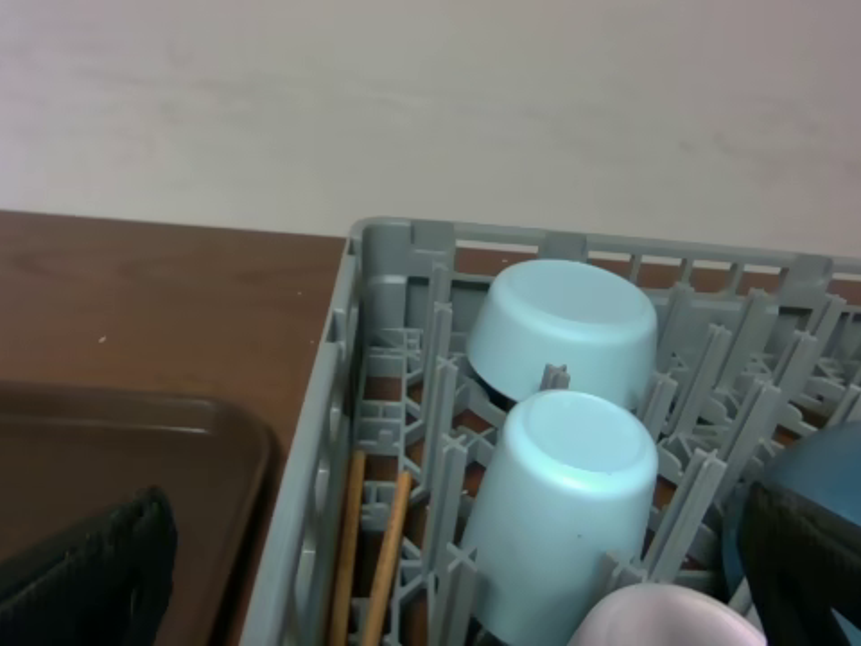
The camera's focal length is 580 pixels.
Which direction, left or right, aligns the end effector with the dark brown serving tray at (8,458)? Left
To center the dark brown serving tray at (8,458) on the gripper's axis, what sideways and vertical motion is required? Left 23.3 cm and down 12.3 cm
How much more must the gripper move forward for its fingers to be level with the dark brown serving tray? 17.5 cm
